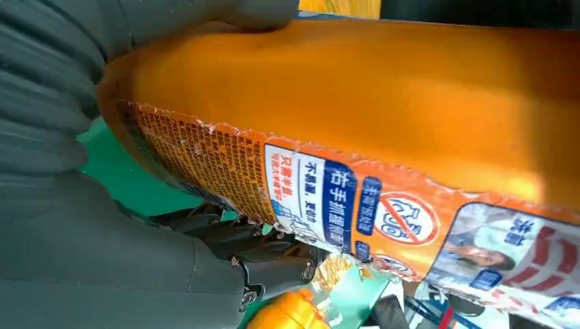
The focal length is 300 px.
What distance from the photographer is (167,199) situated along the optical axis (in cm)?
26.4
